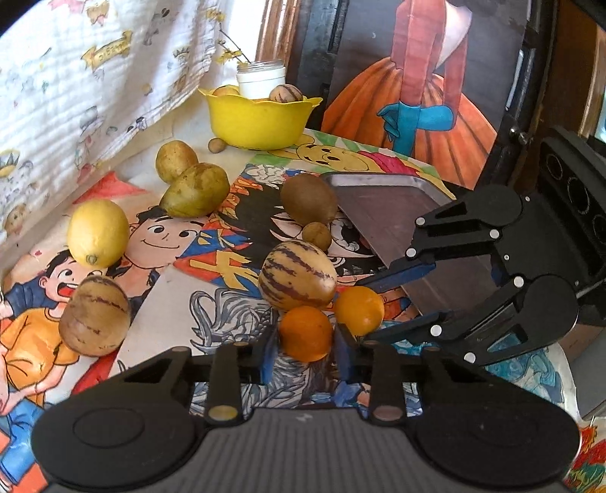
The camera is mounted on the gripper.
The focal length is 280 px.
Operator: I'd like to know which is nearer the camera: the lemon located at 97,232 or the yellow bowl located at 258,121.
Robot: lemon
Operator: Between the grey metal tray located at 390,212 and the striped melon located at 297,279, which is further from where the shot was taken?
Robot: grey metal tray
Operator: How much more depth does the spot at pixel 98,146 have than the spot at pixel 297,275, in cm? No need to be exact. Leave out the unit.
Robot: 4
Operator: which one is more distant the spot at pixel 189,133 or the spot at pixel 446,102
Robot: spot at pixel 446,102
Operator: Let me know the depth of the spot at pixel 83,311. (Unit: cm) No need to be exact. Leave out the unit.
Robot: 11
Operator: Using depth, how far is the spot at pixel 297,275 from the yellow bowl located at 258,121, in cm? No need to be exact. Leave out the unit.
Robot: 33
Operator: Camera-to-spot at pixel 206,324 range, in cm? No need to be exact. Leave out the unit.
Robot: 17
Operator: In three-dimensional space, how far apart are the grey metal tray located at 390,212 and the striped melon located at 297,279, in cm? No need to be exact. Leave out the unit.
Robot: 23
